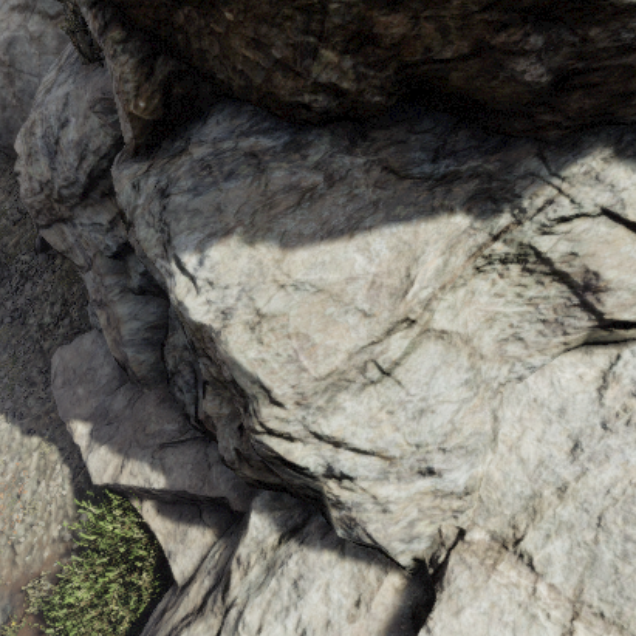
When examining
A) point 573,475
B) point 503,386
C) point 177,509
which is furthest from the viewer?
point 177,509

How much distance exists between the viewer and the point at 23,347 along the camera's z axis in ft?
31.1

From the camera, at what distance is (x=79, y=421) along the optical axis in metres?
7.07

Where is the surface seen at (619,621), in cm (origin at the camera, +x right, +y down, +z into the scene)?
(183, 184, 326)

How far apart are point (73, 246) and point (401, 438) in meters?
5.93

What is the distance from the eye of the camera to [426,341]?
3.81 meters

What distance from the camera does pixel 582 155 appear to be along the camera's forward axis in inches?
146

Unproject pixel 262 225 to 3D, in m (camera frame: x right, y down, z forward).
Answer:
(-0.45, -0.75, 3.90)

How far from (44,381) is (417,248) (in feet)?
25.5

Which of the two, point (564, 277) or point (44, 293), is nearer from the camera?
point (564, 277)

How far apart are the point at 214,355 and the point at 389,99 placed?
240cm

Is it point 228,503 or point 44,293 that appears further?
point 44,293

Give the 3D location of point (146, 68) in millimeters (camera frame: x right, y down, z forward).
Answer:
(-1561, -2261, 4282)

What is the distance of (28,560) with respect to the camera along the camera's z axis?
7.27 metres

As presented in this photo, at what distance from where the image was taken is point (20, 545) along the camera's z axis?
745 cm

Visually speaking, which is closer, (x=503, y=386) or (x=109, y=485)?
(x=503, y=386)

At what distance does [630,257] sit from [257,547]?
12.8 feet

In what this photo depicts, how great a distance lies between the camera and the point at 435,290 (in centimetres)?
383

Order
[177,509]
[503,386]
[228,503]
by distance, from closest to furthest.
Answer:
1. [503,386]
2. [228,503]
3. [177,509]

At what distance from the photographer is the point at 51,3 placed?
34.1 feet

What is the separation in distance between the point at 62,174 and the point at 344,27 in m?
5.10

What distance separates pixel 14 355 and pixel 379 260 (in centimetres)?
854

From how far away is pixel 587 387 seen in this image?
12.7 ft
